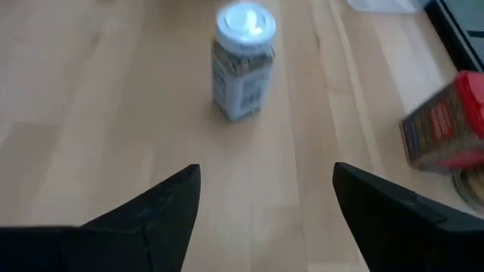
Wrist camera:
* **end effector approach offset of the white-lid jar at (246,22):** 9.8 cm
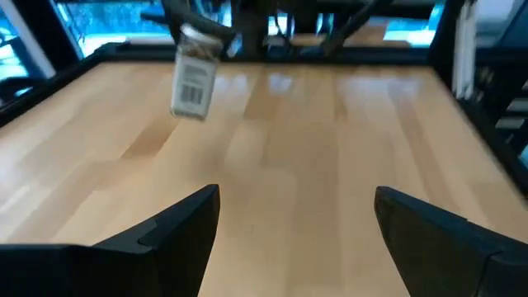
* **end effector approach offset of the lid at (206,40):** 19.2 cm
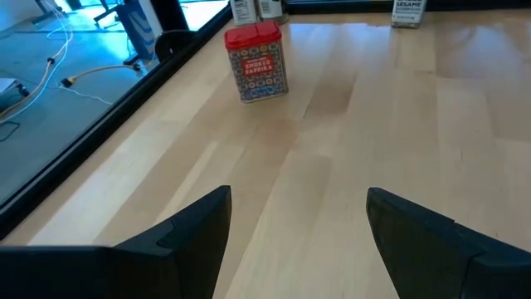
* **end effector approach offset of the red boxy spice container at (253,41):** 22.9 cm
